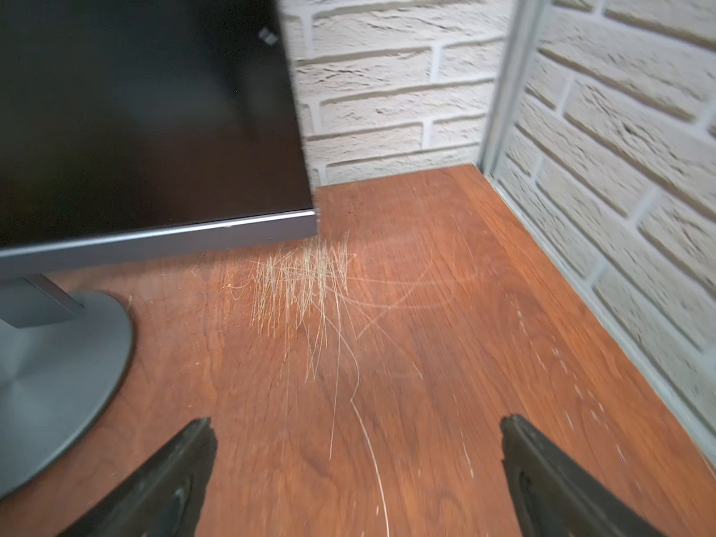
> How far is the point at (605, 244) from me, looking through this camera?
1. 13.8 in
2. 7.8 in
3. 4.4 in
1.
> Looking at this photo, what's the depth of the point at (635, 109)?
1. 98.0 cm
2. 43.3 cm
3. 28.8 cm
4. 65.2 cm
3.
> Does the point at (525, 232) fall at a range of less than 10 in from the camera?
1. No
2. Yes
1.
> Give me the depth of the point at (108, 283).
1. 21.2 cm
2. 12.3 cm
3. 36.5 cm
3.
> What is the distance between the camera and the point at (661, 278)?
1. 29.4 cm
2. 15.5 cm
1.
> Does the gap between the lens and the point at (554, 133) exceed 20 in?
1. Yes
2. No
2.
